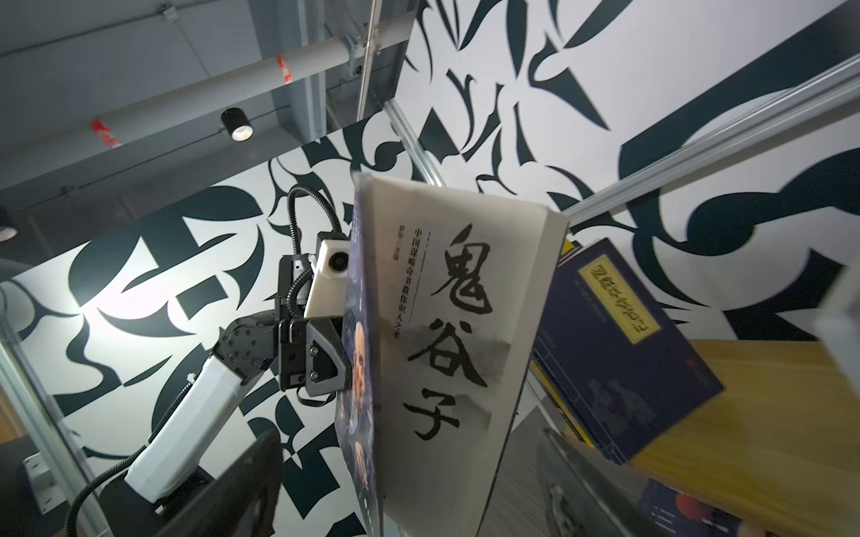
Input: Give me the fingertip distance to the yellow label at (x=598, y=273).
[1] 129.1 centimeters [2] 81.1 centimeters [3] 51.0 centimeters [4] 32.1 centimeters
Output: 4
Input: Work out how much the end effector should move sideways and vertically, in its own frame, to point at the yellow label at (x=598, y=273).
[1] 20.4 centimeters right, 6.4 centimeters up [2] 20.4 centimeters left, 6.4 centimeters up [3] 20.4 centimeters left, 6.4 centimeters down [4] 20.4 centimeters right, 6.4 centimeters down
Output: 4
